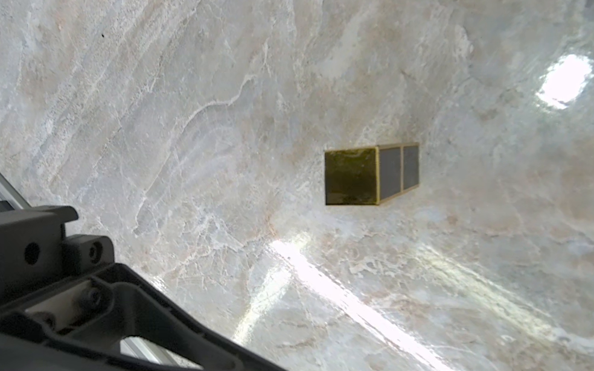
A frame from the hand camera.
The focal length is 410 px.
[request] Calculate the distance from the spot at (141, 315) to the square gold-and-black lipstick at (370, 172). Measure in centimetres. Tell me briefly.
[reply] 10.3 cm
[request] Does the spot at (141, 315) appear closer to the camera than the square gold-and-black lipstick at (370, 172) in this picture? Return a boolean.
[reply] true
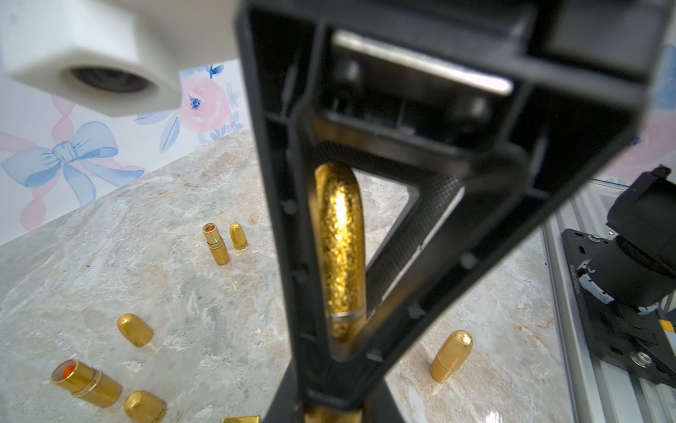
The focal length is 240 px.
[request] Calculate the distance from the spot at (156, 390) to the spot at (568, 321). Measure in centimetres. Tell me briefly.
[reply] 45.0 cm
[request] Does the spot at (568, 321) appear closer to the camera than the spot at (145, 238) in this picture? Return a boolean.
[reply] true
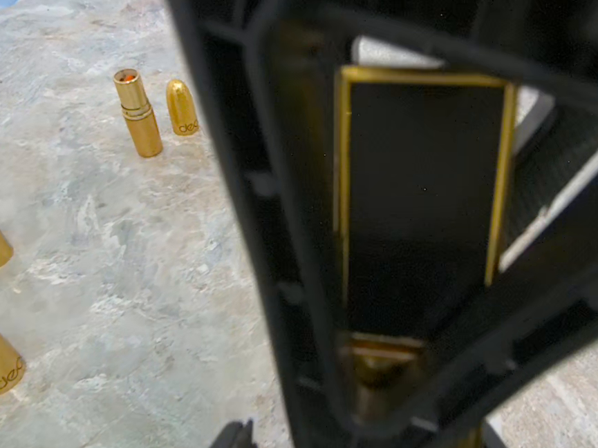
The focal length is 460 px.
[request] Calculate the distance from the spot at (127, 433) to the spot at (42, 166). Measure in centimetres. Tell me briefly.
[reply] 20.7 cm
[request] Does the spot at (540, 429) appear closer to the camera than the spot at (238, 310) in this picture? Return a boolean.
[reply] true
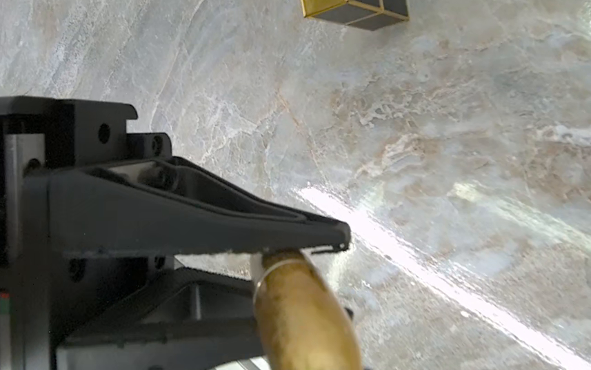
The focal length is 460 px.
[request] Calculate the distance from the spot at (9, 250) to the cap at (306, 336). Measure in centimetres. Tell me briefly.
[reply] 9.1 cm
[request] Does the spot at (9, 250) appear closer to the camera than the cap at (306, 336) in this picture? Return a boolean.
[reply] false
